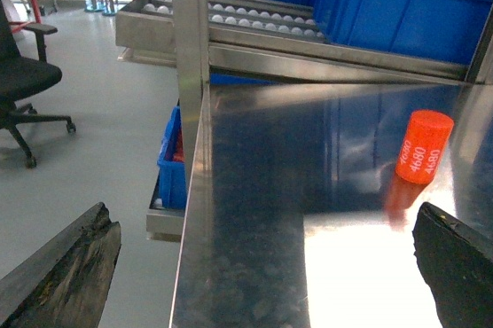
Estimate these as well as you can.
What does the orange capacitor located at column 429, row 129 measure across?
~46 millimeters

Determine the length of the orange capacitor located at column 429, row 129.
~92 millimeters

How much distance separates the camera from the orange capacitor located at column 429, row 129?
~414 millimeters

